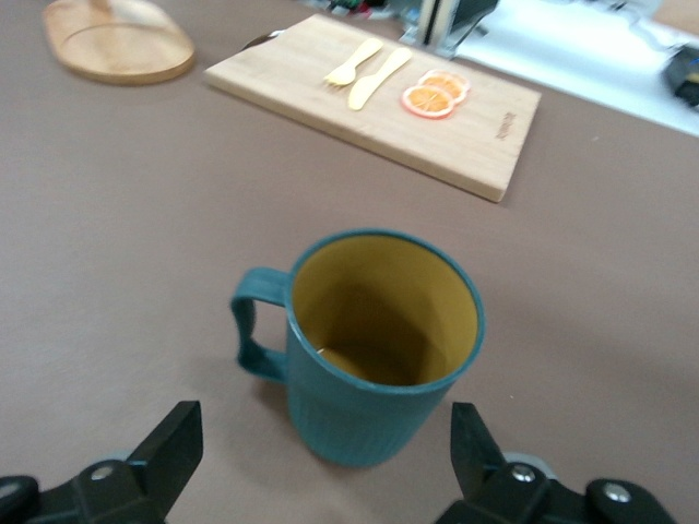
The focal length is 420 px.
Q: how far is the cup at (377, 349) off the gripper centerline, left or right?
(a) 1.0 in to the right
(b) 1.0 in to the left
A: a
Q: Robot, how far forward along the gripper's axis is the cup at (377, 349) from your fingertips?
(a) 10.7 in
(b) 6.4 in
(c) 17.9 in
(d) 3.8 in
A: d
